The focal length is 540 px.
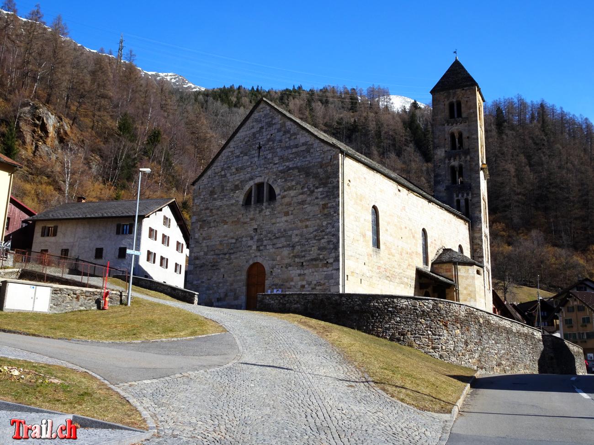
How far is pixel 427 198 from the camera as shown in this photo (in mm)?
36594

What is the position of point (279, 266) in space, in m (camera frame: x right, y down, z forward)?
(-0.92, 2.29, 28.08)

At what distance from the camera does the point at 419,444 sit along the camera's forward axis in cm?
932

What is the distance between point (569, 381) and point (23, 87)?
209 feet

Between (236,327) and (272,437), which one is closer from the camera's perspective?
(272,437)

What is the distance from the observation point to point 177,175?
74500 millimetres

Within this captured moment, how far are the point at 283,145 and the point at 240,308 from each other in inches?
366

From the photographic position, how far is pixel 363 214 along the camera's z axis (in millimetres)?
28391

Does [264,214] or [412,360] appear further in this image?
[264,214]

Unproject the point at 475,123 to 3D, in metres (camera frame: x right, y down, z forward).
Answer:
(15.20, -8.39, 45.72)

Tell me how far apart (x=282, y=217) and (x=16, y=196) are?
33033mm

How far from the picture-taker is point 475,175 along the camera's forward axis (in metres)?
44.7

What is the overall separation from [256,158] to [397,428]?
22522 mm

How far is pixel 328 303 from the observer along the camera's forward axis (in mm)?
24047

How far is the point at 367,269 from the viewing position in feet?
91.0

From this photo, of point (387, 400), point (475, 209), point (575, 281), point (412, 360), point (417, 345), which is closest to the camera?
point (387, 400)

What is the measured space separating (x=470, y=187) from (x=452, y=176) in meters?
2.25

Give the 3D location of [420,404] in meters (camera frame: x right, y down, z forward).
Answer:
(2.97, 4.37, 12.92)

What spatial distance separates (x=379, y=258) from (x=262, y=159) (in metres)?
8.59

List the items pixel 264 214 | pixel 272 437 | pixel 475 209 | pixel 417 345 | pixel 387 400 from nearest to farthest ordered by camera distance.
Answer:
pixel 272 437, pixel 387 400, pixel 417 345, pixel 264 214, pixel 475 209

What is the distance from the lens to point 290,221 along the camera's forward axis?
28422 mm

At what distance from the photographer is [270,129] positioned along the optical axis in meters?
30.9
